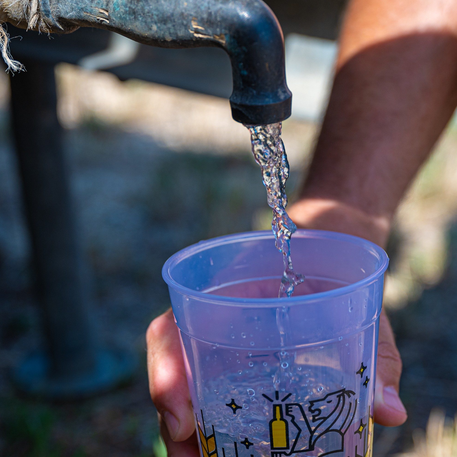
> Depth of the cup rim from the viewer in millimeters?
416
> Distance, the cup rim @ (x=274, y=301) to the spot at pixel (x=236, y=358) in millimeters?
39
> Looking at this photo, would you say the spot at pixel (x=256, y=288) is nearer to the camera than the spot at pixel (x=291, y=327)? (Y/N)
N
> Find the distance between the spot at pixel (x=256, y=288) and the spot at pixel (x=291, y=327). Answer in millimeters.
81
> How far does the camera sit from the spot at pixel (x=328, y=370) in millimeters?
439
